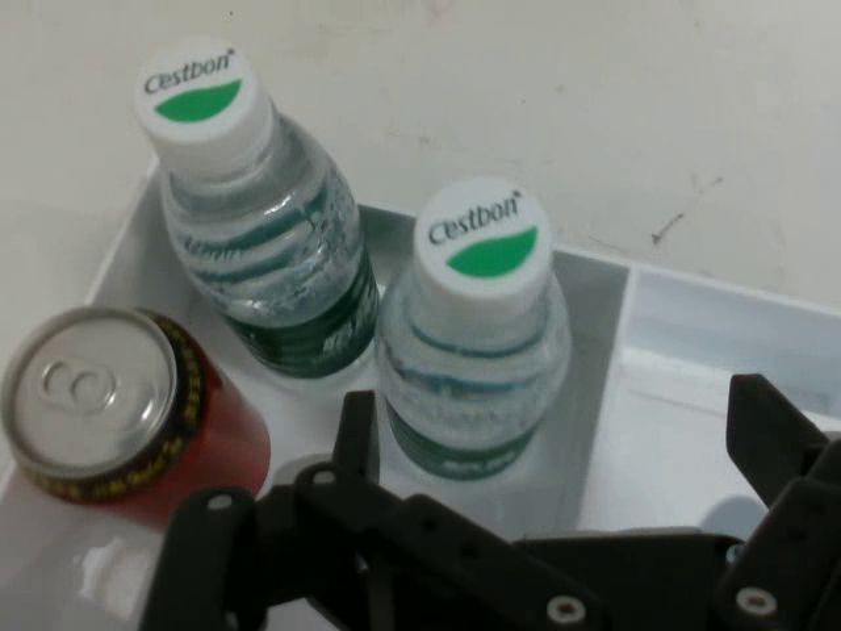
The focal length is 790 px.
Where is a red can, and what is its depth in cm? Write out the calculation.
Position in the image: (113, 409)
Endpoints: (110, 507), (168, 319)
Span in pixels = √((168 − 110)² + (507 − 319)²) = 197 px
Actual span ≈ 5.9 cm
Depth = focal length × actual span ÷ span in pixels = 790 × 5.9 ÷ 197 = 23.7 cm
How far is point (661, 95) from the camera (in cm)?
40.4
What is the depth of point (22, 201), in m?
0.387
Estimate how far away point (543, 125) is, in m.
0.398
